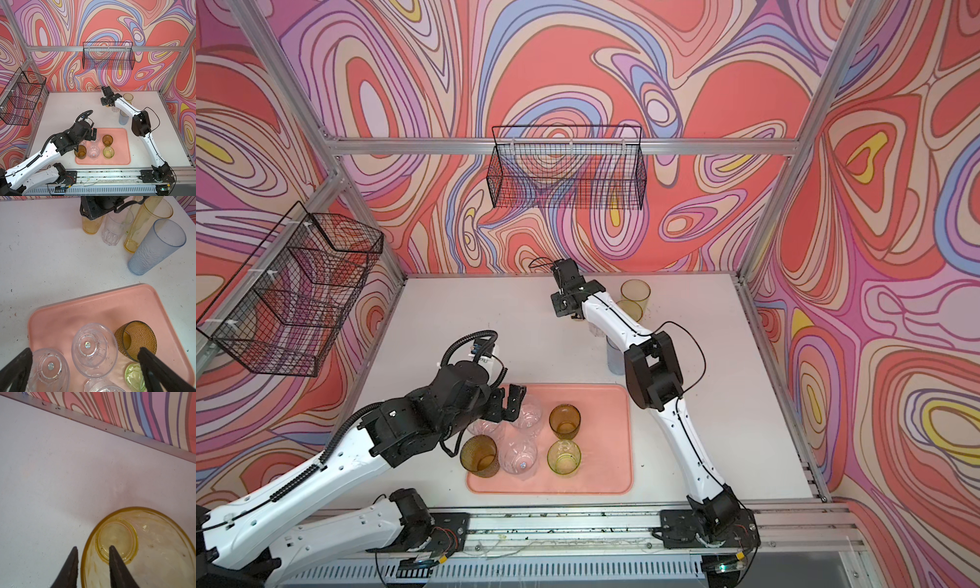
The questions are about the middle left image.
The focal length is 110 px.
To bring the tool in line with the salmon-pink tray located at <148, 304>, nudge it right.
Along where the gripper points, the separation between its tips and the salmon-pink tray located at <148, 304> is 0.223 metres.
